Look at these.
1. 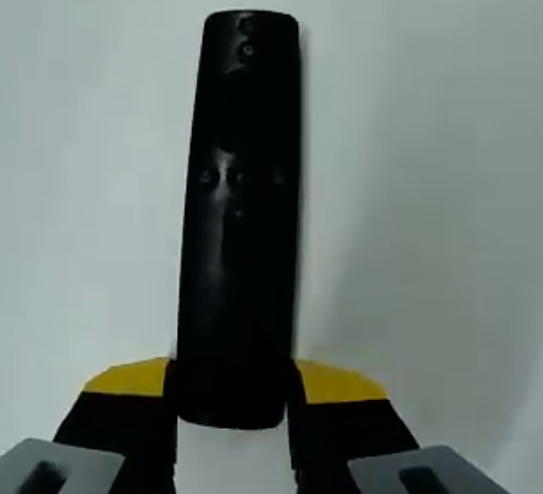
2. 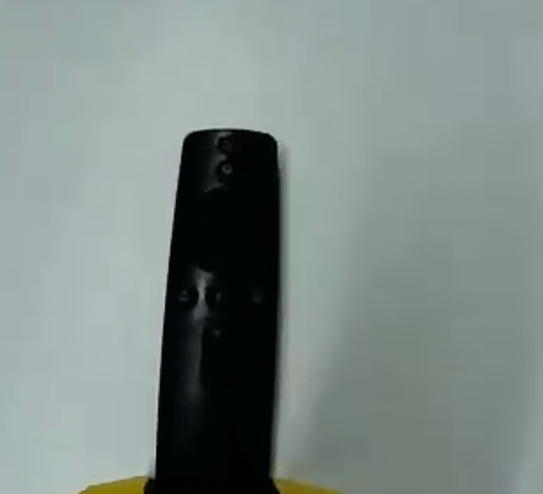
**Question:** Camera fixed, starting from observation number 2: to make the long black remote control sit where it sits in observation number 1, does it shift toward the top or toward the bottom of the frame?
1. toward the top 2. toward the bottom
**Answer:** 1

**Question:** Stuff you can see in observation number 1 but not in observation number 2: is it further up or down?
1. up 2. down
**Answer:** 2

